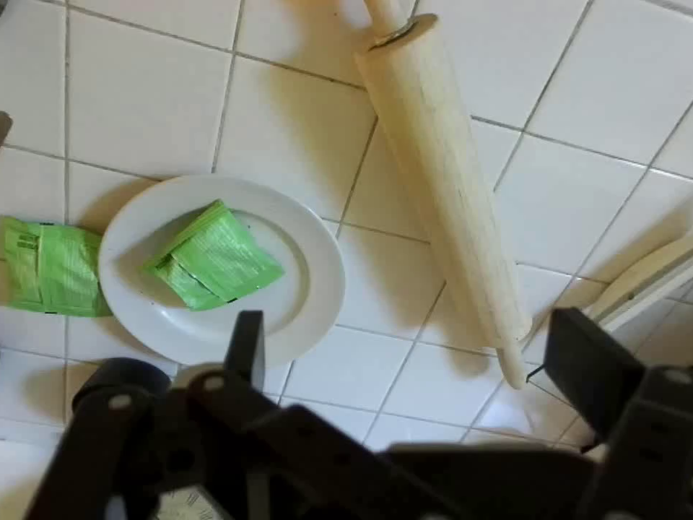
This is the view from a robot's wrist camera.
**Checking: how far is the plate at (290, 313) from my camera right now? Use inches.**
19

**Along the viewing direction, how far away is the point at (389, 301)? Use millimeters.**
498

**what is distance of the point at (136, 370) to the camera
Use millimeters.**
498

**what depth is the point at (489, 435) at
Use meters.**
0.62

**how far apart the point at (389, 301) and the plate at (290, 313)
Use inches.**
4

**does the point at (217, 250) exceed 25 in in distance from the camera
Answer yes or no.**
No

